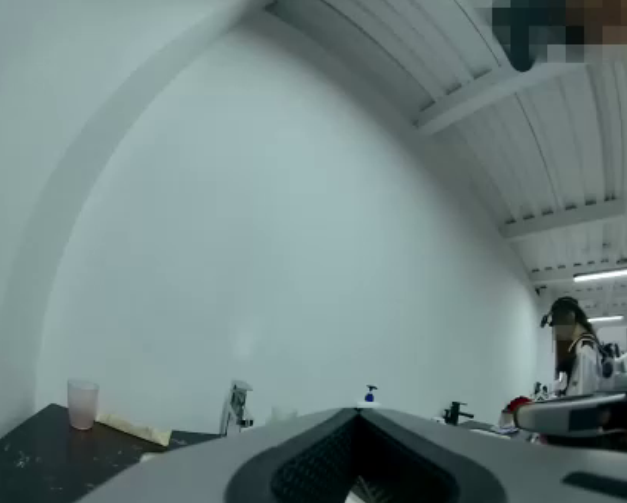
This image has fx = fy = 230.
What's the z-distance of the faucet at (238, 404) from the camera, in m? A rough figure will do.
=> ~0.53 meters
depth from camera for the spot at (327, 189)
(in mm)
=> ~949 millimeters
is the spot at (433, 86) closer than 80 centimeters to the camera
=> nope
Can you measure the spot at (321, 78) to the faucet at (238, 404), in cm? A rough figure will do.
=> ~141 centimeters
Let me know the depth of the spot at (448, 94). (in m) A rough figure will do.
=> ~1.28 meters
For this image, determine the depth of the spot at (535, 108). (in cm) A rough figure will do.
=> ~106 centimeters
